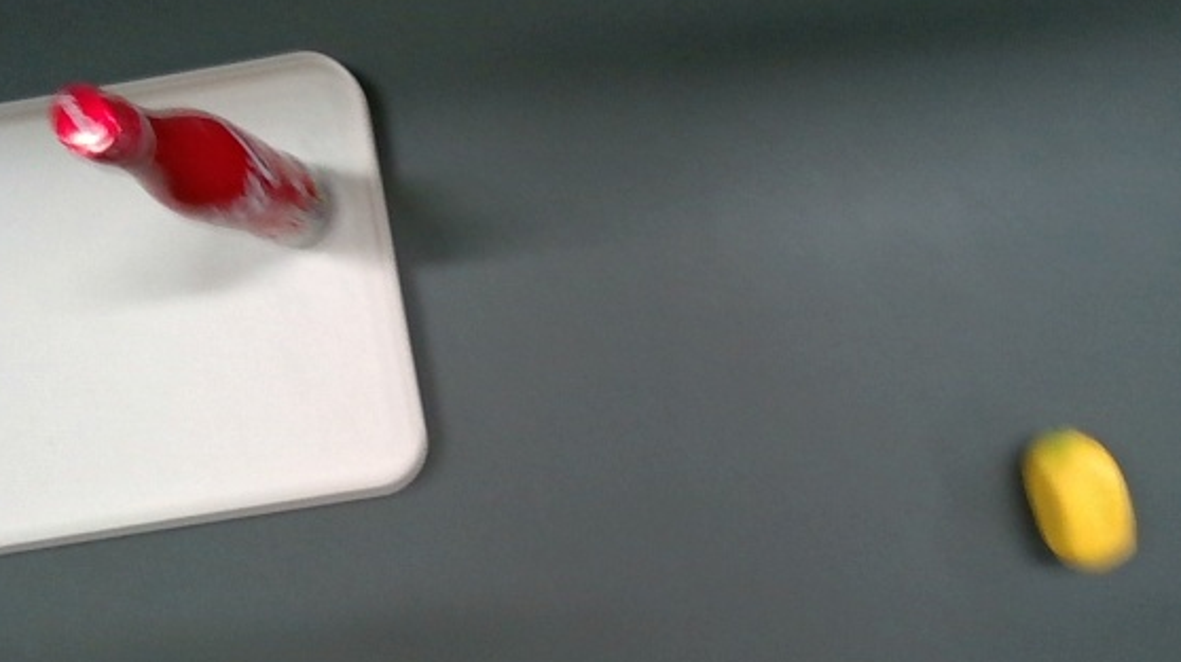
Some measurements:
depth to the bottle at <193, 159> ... 373mm
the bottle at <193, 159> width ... 47mm
